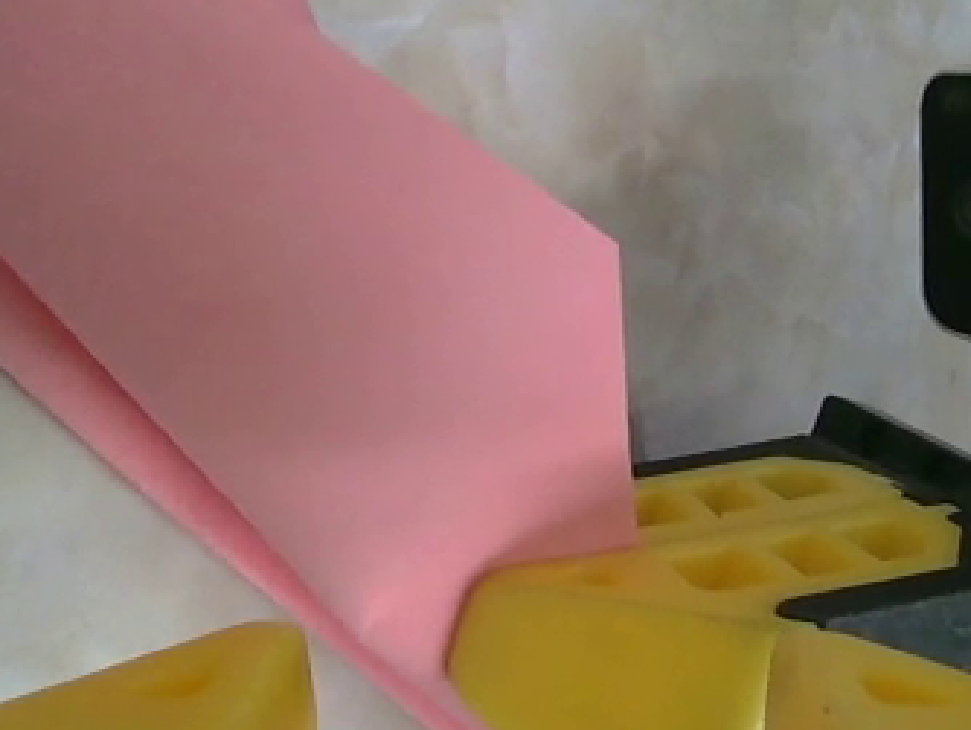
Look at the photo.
<question>Lateral shift needed to align the end effector with the paper at <207, 228> in metres? Format: JSON Use signs: + is right.</question>
<answer>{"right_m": -0.03}</answer>
<question>How much further along its pointing direction must the tool tip go to reach the level of the paper at <207, 228> in metres? Format: JSON</question>
<answer>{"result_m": 0.04}</answer>
<question>gripper cam: up or down to line up with the paper at <207, 228>? Format: JSON</question>
<answer>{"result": "up"}</answer>
